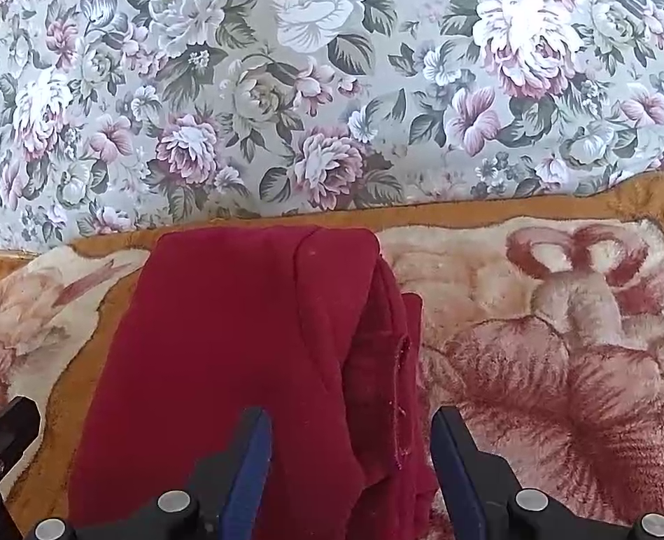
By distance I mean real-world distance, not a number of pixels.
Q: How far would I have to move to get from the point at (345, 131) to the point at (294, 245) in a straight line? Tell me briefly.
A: It's about 22.0 cm.
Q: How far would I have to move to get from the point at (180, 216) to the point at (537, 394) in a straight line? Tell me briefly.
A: It's about 41.8 cm.
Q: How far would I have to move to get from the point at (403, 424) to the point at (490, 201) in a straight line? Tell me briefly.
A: It's about 31.7 cm.
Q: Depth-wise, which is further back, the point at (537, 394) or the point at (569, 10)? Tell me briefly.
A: The point at (569, 10).
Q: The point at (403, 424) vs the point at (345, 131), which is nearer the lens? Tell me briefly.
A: Going with the point at (403, 424).
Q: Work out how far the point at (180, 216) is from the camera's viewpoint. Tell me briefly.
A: Around 48.5 cm.
